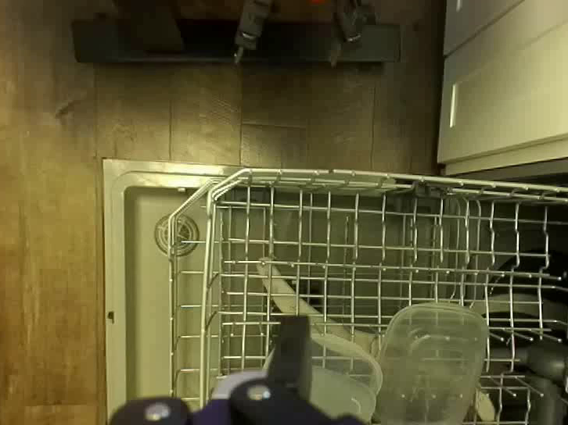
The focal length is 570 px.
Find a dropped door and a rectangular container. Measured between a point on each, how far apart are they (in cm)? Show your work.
Dropped door: pixel (145, 257), depth ≈ 111.5 cm
Rectangular container: pixel (433, 366), depth ≈ 76.1 cm
Gap in the image plane ≈ 53.9 cm
Depth gap = 111.5 - 76.1 = 35.4 cm
Total distance = sqrt(gap in the image plane^2 + depth gap^2) = sqrt(53.9^2 + 35.4^2) = 64.5 cm
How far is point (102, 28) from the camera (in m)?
1.186
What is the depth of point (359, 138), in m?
1.371
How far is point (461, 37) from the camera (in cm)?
120.2
